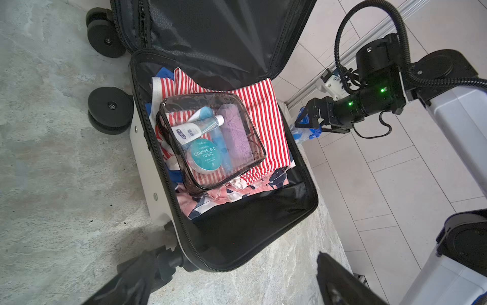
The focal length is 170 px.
From the camera's view, to which side is the gripper displaced from the white tube, left or right? right
Seen from the wrist camera, if a straight sideways move brings the gripper against the white tube, which side of the white tube, right or left, gets touched? right
